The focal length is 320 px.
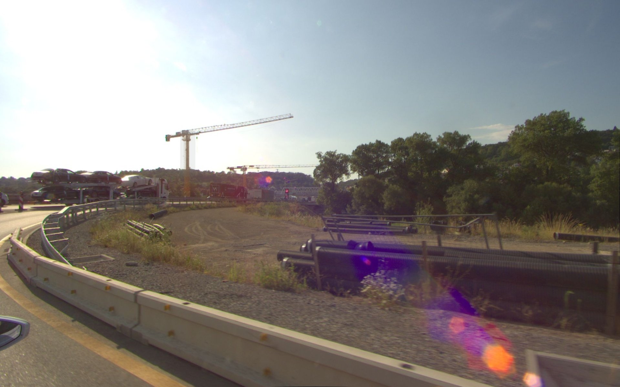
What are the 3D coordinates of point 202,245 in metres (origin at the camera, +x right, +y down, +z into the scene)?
(-5.35, 2.21, 15.74)

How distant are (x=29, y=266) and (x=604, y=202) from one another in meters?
104

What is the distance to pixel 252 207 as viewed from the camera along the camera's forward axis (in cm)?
5804

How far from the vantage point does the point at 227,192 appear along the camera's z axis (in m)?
72.3

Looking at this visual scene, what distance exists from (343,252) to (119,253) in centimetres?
719

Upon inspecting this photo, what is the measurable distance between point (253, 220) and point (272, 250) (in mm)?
17037

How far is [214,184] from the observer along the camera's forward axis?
69.5 metres

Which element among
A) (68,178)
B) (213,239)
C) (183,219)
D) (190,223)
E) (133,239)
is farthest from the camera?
(68,178)

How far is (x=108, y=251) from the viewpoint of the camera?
992 centimetres

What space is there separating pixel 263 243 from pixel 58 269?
10.7 meters

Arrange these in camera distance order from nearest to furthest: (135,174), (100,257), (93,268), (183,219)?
1. (93,268)
2. (100,257)
3. (183,219)
4. (135,174)

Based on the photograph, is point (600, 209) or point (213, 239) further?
point (600, 209)

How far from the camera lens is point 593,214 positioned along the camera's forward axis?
76647 mm

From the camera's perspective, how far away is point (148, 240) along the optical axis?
34.4 feet

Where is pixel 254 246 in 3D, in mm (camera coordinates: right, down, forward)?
(-2601, 2119, 14796)

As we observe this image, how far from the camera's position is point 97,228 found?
1538 cm

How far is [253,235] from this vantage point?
20.3 meters

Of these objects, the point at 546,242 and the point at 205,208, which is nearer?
the point at 546,242

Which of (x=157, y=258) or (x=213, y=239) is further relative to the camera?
(x=213, y=239)

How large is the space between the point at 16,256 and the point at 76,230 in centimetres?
816

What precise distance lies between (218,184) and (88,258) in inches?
2446

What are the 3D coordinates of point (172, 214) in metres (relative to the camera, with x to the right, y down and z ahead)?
(-14.51, 1.55, 33.28)

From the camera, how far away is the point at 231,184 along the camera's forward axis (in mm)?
74698
